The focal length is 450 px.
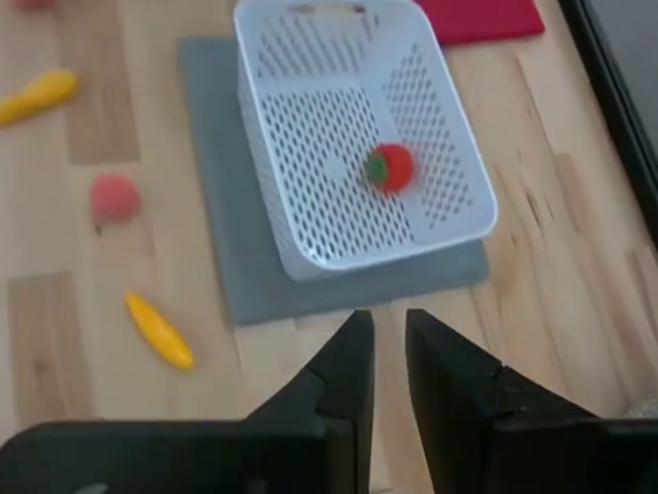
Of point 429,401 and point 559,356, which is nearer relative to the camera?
point 429,401

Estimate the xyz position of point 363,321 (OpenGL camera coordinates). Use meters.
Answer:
(0.008, -0.016, -0.097)

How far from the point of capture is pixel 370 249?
36.0 centimetres

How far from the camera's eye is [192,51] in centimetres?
36.6

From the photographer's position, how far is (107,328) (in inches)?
11.65

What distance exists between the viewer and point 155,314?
0.30 meters

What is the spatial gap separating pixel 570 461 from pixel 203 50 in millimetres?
395

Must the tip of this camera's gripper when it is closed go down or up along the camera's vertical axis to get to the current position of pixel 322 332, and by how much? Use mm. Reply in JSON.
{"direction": "down", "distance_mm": 45}

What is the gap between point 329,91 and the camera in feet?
1.29

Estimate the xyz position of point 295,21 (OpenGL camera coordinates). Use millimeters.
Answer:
(-24, 165, -326)

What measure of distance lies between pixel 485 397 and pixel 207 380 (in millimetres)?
272

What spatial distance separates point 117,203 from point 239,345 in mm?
126

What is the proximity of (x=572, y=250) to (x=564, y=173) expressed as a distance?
0.08 metres

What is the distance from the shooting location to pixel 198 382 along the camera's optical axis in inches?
11.89

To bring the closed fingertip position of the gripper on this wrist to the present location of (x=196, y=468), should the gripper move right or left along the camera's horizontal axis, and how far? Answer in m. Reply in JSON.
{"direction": "left", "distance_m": 0.026}

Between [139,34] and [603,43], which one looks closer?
[139,34]

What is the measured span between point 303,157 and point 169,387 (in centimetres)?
19.9

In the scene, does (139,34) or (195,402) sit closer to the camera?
(195,402)

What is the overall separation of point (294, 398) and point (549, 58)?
558mm

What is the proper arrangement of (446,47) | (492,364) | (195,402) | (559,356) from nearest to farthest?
(492,364) < (195,402) < (559,356) < (446,47)

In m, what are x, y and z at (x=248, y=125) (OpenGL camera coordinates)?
(-0.059, 0.090, -0.334)

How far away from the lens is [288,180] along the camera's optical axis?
1.170ft

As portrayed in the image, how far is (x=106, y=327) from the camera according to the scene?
0.30 meters

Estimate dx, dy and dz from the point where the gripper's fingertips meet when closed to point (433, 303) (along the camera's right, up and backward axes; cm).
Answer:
(7.3, -2.8, -26.0)

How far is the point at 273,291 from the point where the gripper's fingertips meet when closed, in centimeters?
22.4

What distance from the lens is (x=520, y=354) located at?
378 mm

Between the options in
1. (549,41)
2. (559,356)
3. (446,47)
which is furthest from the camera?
(549,41)
